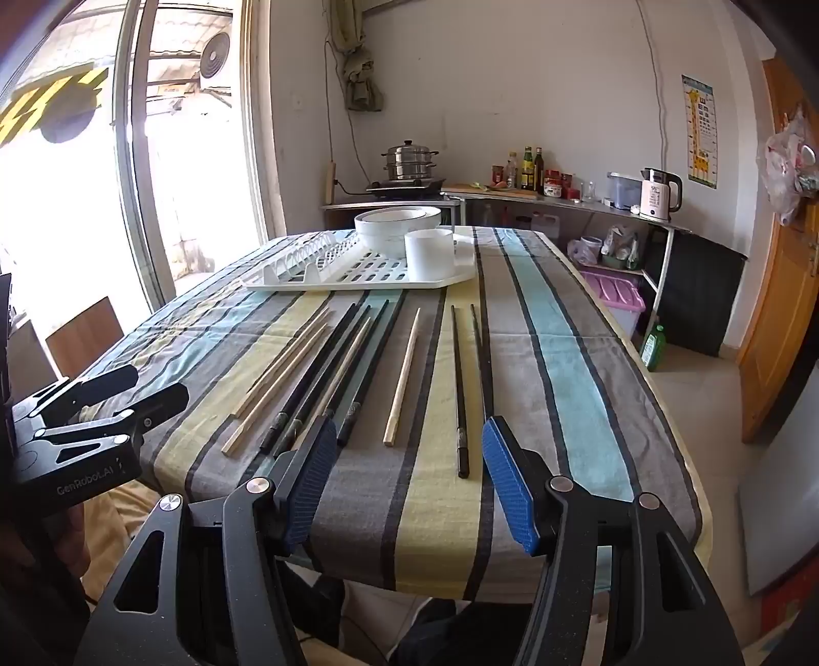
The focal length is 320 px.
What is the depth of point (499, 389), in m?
0.243
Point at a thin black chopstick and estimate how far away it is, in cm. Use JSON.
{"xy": [282, 417], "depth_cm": 22.2}
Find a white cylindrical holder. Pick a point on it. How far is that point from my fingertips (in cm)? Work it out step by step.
Where the fingertips would meet: at (409, 431), depth ≈ 12.9 cm
White cylindrical holder: at (430, 248), depth ≈ 38.9 cm
Ahead = object depth - fingertip depth = 38.9 - 12.9 = 26.0 cm
Right of the fingertips ≈ 2.9 cm
Down from the fingertips ≈ -15.8 cm
Straight-line distance = √(ahead² + right² + down²) = √(26.0² + 2.9² + (-15.8)²) = 30.6 cm
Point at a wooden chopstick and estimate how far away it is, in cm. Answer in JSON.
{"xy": [413, 331], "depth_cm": 32.0}
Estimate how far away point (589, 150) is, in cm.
122.5
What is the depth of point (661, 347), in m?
1.155
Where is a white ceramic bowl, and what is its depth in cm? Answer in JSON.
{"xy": [382, 227], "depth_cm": 46.8}
